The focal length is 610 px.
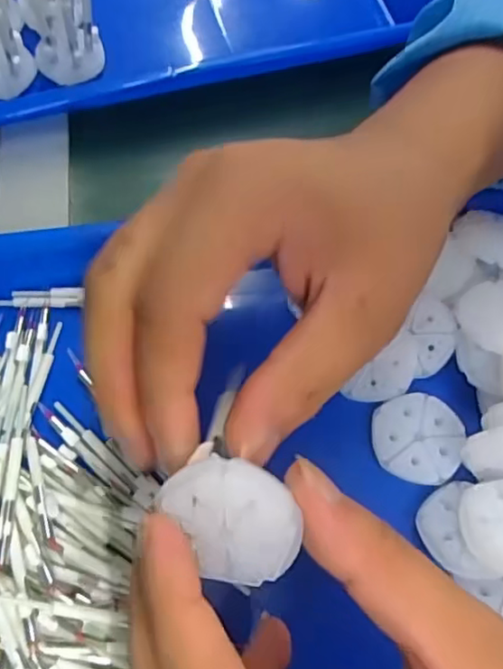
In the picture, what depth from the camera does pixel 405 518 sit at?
259 millimetres

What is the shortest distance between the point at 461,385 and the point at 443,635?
0.15m

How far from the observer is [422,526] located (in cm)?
25.5

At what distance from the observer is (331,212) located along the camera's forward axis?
180 mm

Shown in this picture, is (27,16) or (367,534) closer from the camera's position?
(367,534)

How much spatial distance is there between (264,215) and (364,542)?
0.09 metres

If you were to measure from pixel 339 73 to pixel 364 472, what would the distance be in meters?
0.23

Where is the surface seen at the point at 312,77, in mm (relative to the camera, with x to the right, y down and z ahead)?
(33, -149, 355)

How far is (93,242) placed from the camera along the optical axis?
0.28m

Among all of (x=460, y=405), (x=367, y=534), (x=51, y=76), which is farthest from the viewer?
(x=51, y=76)

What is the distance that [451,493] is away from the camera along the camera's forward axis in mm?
263

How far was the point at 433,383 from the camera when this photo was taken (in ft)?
0.93

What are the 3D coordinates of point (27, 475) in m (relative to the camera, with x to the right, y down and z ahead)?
(-0.094, 0.058, 0.243)

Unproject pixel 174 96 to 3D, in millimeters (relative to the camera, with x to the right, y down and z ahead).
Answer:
(-46, -137, 343)

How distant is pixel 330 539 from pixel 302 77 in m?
0.28

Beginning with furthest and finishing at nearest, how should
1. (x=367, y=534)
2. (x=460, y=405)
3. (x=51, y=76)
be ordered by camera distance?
1. (x=51, y=76)
2. (x=460, y=405)
3. (x=367, y=534)

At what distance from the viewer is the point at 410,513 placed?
0.26 meters

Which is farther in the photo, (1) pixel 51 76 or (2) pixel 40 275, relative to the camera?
(1) pixel 51 76

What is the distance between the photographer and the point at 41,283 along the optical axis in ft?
0.93

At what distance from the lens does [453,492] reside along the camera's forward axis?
26.3 centimetres

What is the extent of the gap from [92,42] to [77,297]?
0.510 ft

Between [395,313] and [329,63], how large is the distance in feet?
0.72
